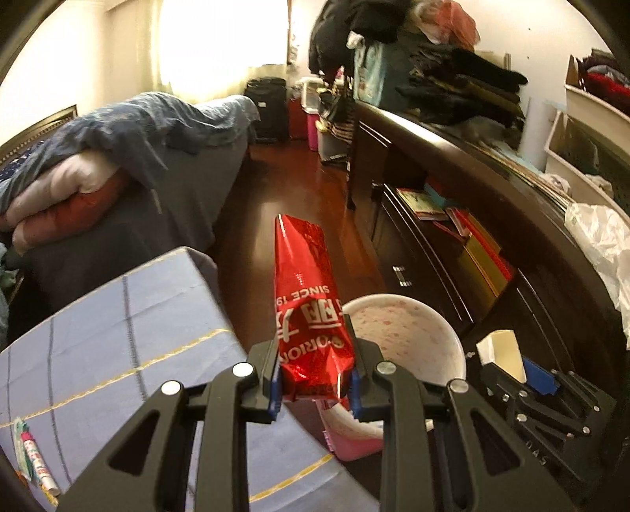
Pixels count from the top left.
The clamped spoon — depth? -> I don't see any clamped spoon in this image.
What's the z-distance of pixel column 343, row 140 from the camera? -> approx. 1538 millimeters
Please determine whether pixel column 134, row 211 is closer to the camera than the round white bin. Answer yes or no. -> no
